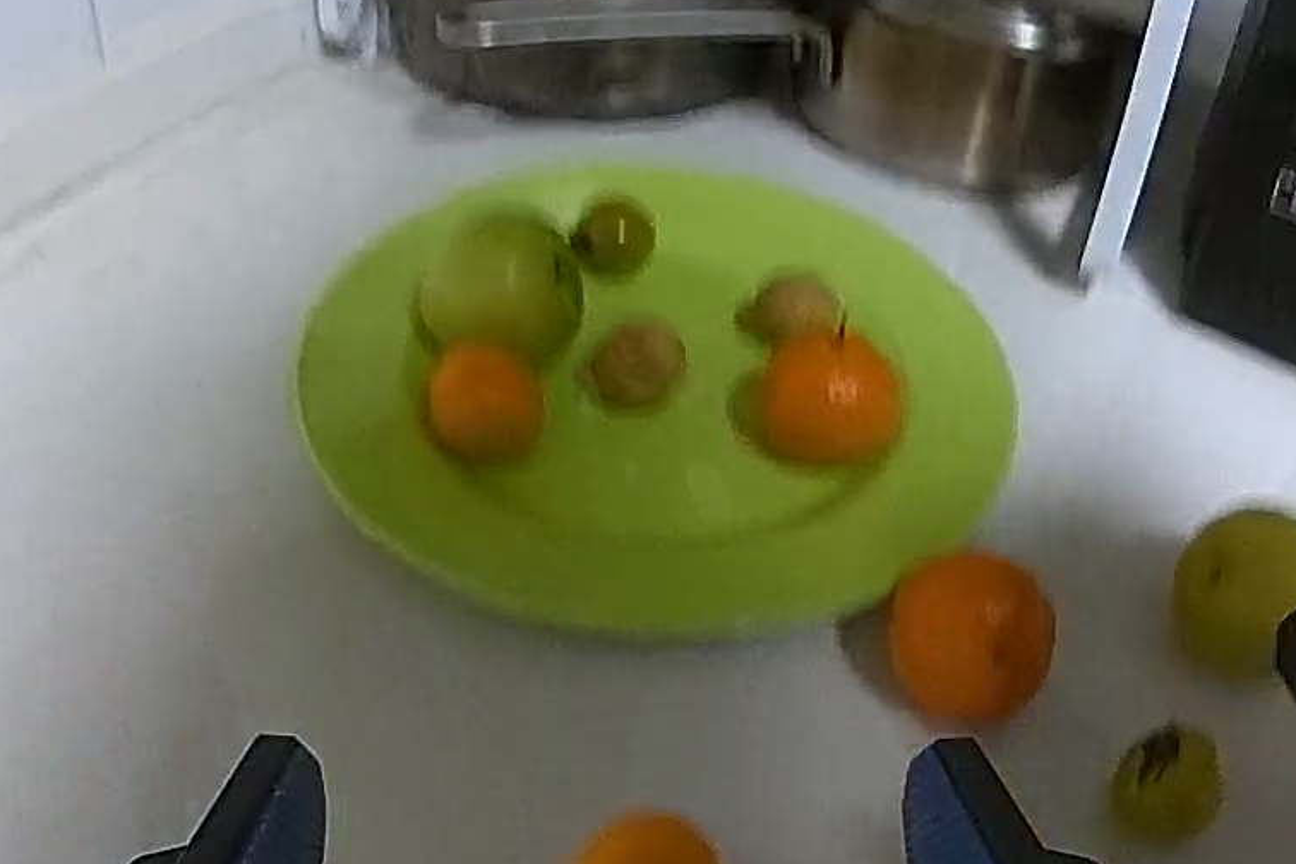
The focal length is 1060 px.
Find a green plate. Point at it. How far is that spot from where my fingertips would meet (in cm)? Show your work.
Where the fingertips would meet: at (613, 756), depth ≈ 13.1 cm
Green plate: at (648, 520), depth ≈ 29.1 cm
Ahead = object depth - fingertip depth = 29.1 - 13.1 = 16.0 cm
Right of the fingertips ≈ 1.0 cm
Down from the fingertips ≈ -2.4 cm
Distance = √(ahead² + right² + down²) = √(16.0² + 1.0² + (-2.4)²) = 16.2 cm
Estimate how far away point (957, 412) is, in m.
0.311
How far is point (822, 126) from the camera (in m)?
0.458
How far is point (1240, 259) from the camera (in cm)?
35.4
